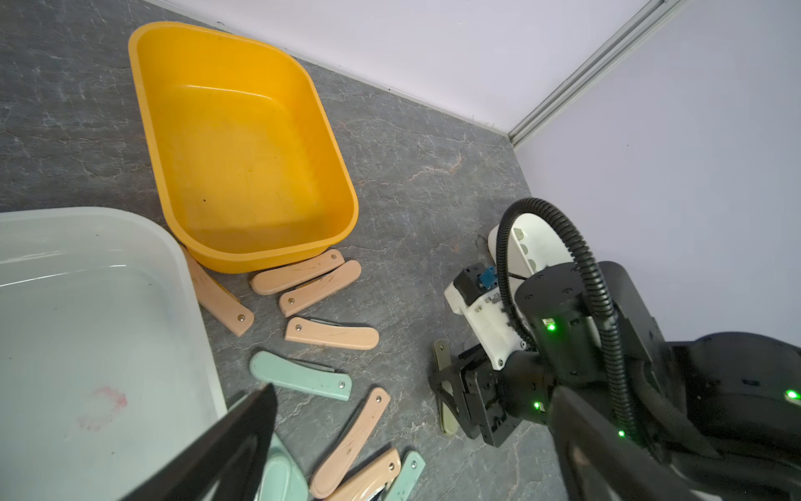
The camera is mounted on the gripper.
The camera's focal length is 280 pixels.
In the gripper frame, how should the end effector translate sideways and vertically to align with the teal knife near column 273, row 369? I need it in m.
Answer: Left 0.118 m, then down 0.121 m.
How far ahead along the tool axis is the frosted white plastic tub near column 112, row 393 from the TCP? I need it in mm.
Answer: Roughly 75 mm.
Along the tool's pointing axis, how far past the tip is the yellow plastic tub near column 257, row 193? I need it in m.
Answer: Roughly 0.248 m.
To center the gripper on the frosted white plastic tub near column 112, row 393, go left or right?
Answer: Left.
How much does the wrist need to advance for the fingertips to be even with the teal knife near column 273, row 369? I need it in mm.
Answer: Roughly 119 mm.
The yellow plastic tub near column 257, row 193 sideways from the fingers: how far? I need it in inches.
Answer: Left 6.6 in.
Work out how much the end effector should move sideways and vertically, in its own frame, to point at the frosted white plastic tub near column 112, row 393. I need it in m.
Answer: Left 0.212 m, then down 0.093 m.
